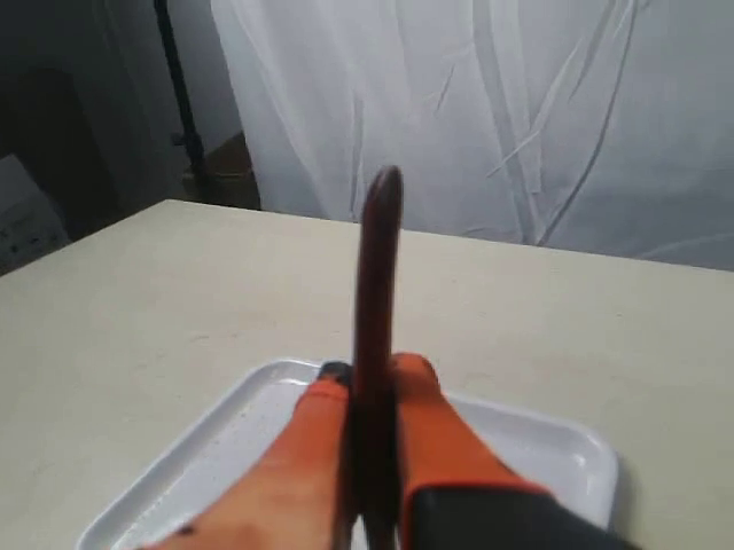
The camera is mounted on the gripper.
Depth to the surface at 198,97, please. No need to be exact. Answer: Approx. 1.00 m.
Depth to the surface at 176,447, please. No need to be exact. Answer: Approx. 0.36 m.
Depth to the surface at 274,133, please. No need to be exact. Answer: Approx. 0.86 m.
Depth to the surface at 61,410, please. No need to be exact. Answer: Approx. 0.44 m.
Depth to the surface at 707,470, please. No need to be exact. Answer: Approx. 0.30 m.
